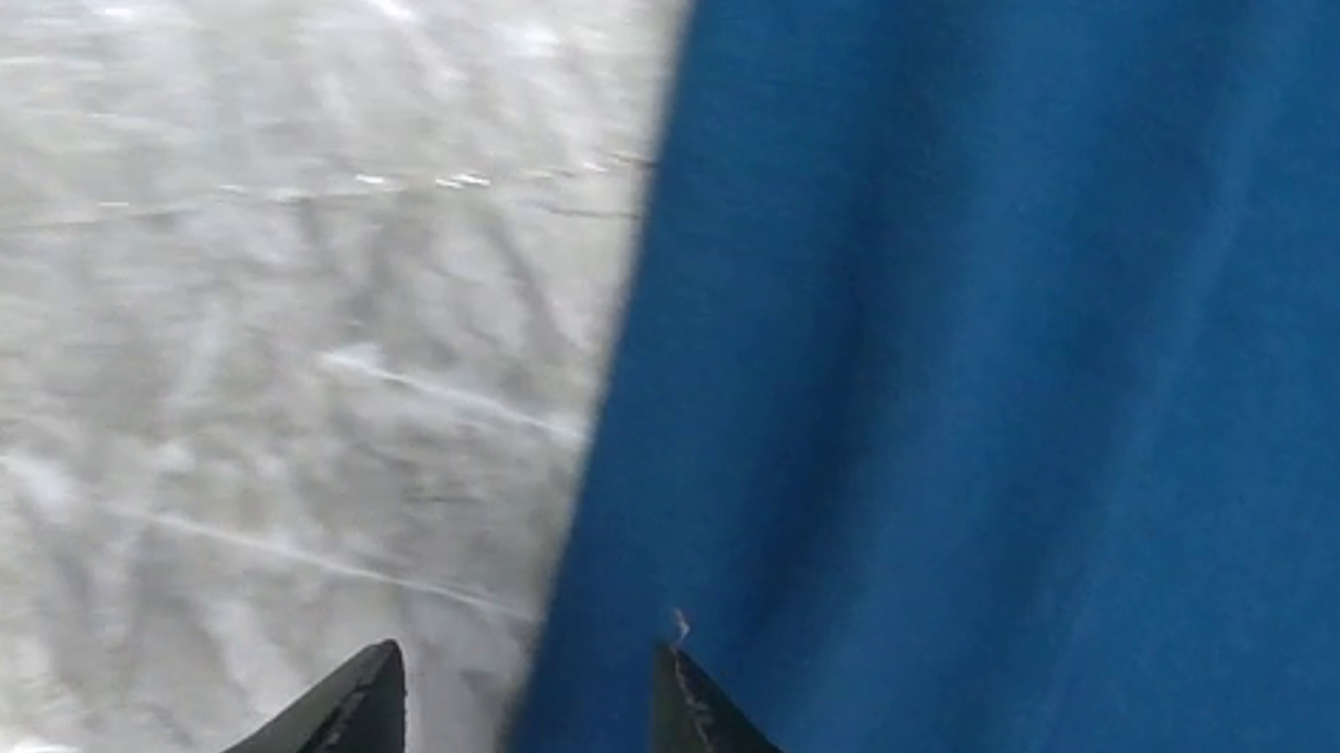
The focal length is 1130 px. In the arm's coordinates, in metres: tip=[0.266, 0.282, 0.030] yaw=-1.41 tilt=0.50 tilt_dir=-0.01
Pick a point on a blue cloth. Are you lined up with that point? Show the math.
Blue cloth: at (1024, 454)
Where the gripper would land: (516, 616)
Offset right in the picture ≈ 0.072 m
Offset up in the picture ≈ 0.025 m
Picture right, in the arm's axes = (cos(yaw), sin(yaw)) = (cos(-1.41), sin(-1.41)) = (0.160, -0.987)
Picture up, in the arm's axes = (-sin(yaw), cos(yaw)) = (0.987, 0.160)
Move = offset right × picture right + offset up × picture up = 0.072 × (0.160, -0.987) + 0.025 × (0.987, 0.160) = (0.036, -0.067) m
Goal = tip + move = (0.266, 0.282) + (0.036, -0.067) = (0.302, 0.215) m
Length of the move = √(0.036² + (-0.067)²) = 0.076 m
Lined up (within 0.02 m)? 0.076 ≥ 0.02, so no
